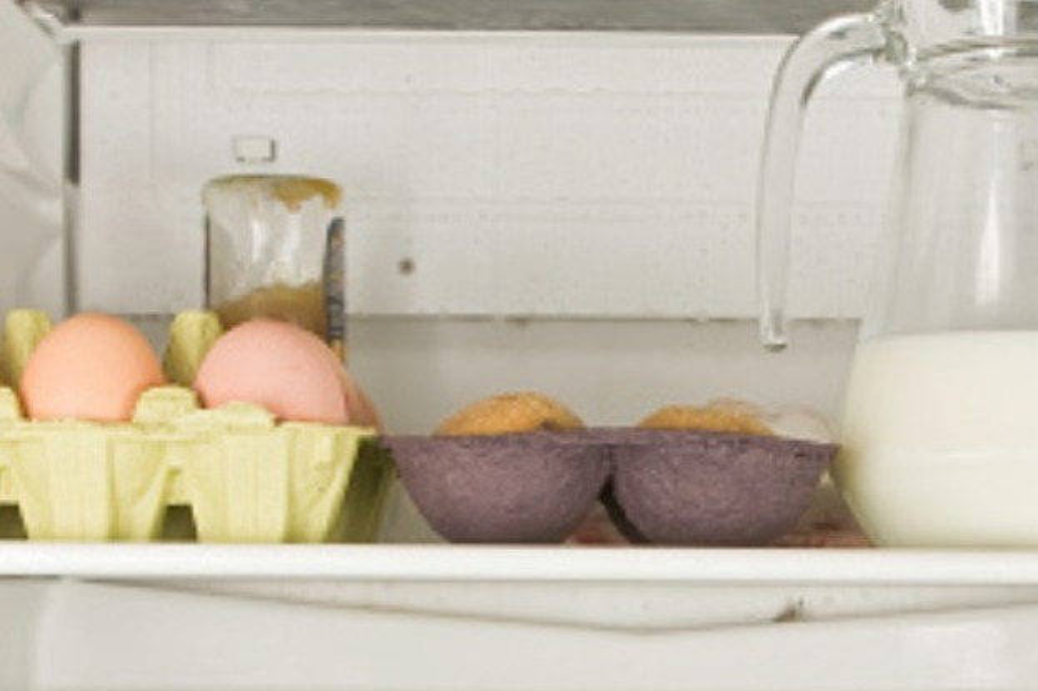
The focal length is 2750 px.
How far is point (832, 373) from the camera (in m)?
1.119
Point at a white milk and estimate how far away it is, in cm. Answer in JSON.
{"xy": [1035, 438], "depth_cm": 86.7}
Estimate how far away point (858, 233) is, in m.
1.110
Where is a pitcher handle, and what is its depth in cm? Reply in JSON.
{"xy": [785, 144], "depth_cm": 91.3}
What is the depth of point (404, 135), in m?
1.107
